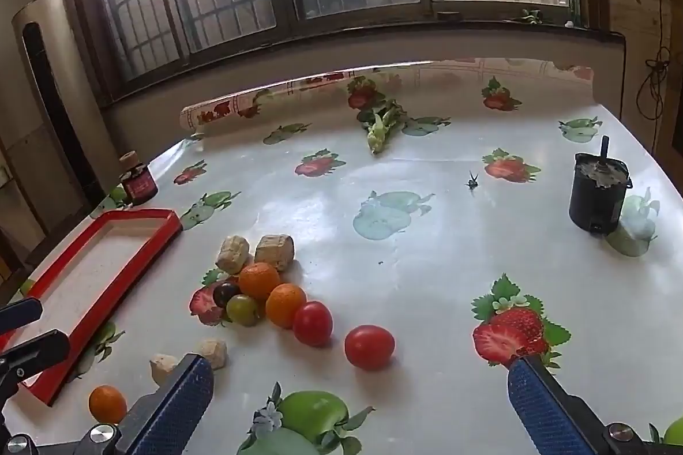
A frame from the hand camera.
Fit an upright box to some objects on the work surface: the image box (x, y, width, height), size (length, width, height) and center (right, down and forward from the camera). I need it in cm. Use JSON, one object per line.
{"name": "red tomato", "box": [344, 325, 51, 45], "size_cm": [2.6, 1.8, 2.2], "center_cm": [1.7, 6.9, 19.1]}
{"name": "red tomato", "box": [292, 301, 41, 46], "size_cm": [2.5, 2.0, 2.3], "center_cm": [-1.7, 6.4, 21.9]}

